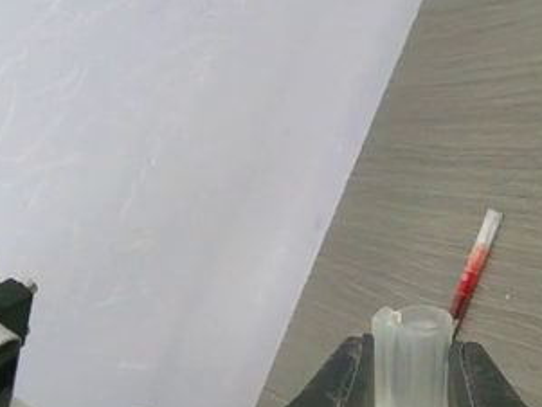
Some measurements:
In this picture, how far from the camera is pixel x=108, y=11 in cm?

around 75.0 centimetres

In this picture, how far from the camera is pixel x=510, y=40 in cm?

around 63.0 centimetres

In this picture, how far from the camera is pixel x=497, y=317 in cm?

around 50.6 centimetres

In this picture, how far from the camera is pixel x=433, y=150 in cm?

around 66.5 centimetres

